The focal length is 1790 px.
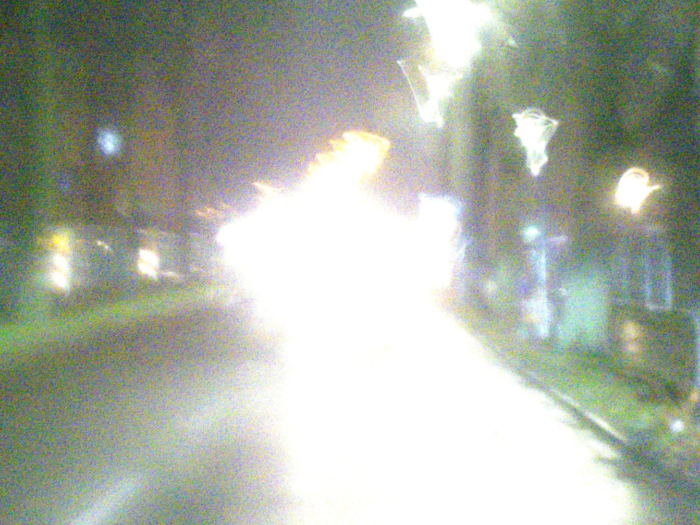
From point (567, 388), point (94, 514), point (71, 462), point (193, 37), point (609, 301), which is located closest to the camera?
point (94, 514)

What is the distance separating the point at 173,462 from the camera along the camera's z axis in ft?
39.8

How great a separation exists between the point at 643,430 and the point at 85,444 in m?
4.35

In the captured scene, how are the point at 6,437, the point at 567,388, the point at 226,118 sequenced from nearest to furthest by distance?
the point at 6,437
the point at 567,388
the point at 226,118

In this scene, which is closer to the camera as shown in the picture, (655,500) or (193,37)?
(655,500)

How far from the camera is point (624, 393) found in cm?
1696

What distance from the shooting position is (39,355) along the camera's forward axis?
2500cm

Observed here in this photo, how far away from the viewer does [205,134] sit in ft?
182

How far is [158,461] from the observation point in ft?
39.5

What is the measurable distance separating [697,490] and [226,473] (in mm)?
2976

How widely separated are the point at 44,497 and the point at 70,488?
494 millimetres

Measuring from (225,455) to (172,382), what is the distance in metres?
7.02

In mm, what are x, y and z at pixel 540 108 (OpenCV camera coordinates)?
(3908, -3148, 36592)

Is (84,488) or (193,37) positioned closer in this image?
(84,488)

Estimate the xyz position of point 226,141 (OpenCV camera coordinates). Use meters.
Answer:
(-4.41, -4.30, 63.95)

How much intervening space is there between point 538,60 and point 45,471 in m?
26.5

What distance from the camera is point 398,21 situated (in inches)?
2386

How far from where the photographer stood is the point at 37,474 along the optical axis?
11.6 meters

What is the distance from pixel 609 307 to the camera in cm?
2298

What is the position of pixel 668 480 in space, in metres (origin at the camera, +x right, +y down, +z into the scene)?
(2.05, 1.39, 11.42)

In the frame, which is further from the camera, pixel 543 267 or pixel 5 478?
pixel 543 267

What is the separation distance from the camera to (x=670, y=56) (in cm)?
2278

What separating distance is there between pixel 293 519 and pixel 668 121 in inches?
552
